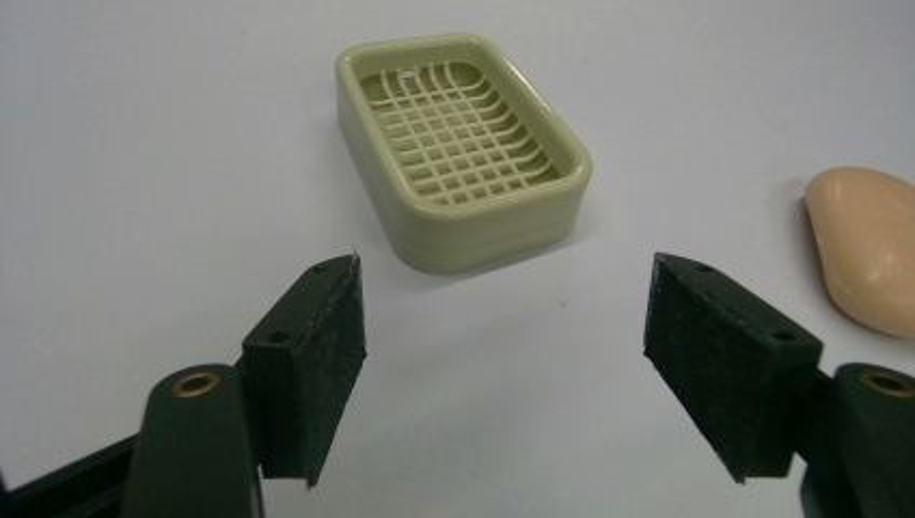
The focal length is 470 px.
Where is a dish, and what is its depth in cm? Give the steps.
Position in the image: (465, 147)
Endpoints: (365, 183), (547, 104)
Apparent span = √((547 − 365)² + (183 − 104)²) = 198 px
Physical span ≈ 9.0 cm
Distance from the camera = focal length × physical span ÷ apparent span = 470 × 9.0 ÷ 198 = 21.4 cm
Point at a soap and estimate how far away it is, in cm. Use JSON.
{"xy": [870, 249], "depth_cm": 19.1}
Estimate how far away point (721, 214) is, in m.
0.23
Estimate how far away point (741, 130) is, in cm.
27.3
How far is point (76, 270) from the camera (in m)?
0.17
